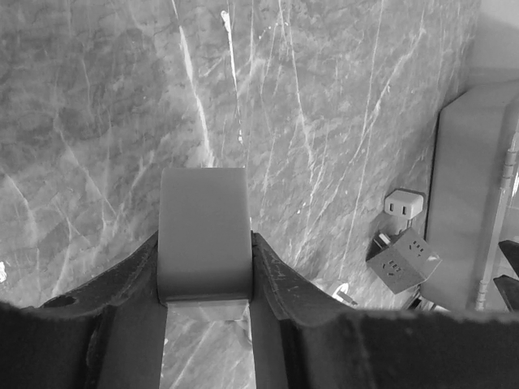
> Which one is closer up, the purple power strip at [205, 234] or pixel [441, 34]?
The purple power strip at [205, 234]
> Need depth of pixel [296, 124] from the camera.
Approx. 12.7 inches
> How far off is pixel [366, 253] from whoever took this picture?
Approx. 20.2 inches
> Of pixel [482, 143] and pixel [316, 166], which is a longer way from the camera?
Pixel [482, 143]
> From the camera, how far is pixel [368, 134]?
Approx. 17.0 inches
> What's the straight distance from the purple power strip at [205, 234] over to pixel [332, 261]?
Approx. 13.7 inches
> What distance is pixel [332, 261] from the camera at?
Approx. 17.2 inches
